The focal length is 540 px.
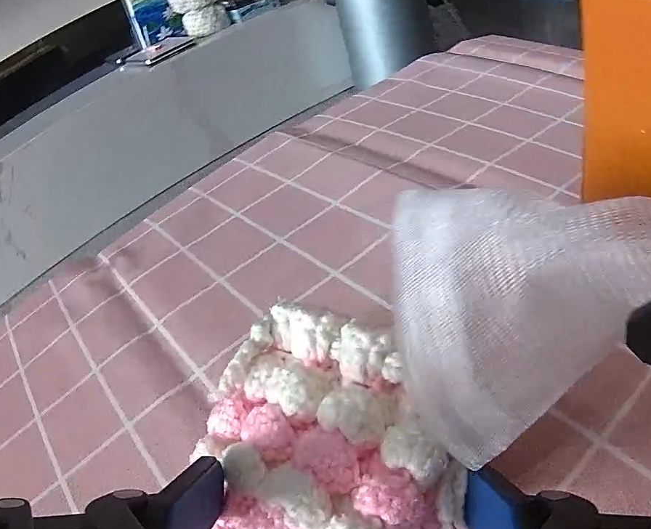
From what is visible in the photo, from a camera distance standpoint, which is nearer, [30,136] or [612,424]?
[612,424]

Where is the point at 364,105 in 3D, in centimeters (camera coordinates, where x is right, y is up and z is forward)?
(2.8, 12.0, 39.5)

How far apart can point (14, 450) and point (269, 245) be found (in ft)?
0.54

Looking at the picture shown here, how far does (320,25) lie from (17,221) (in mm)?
939

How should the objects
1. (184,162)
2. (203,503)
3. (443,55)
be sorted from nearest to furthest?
(203,503), (443,55), (184,162)

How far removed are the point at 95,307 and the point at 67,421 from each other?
7.9cm

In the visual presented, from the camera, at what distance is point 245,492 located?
0.13 meters

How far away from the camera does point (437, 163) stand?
305mm

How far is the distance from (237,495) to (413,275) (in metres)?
0.07

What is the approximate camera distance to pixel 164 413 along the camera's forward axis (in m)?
0.21

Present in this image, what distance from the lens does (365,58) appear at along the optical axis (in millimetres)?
1387

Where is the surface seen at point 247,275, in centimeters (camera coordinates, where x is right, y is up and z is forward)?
(-3.8, -0.5, 26.6)

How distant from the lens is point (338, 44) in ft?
4.86

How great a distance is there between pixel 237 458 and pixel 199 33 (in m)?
1.43

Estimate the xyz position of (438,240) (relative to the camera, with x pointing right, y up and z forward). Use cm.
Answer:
(2.8, 0.6, 13.4)

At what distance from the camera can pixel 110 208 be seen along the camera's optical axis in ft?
4.15

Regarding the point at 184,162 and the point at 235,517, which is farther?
the point at 184,162

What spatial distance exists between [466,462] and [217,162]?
1349mm

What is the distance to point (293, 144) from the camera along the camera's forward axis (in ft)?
1.21

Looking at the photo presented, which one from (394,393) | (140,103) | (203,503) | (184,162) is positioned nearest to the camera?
(203,503)

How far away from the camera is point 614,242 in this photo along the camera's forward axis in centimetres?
10.5

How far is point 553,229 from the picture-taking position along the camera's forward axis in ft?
0.39

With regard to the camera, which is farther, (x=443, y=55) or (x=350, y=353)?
(x=443, y=55)
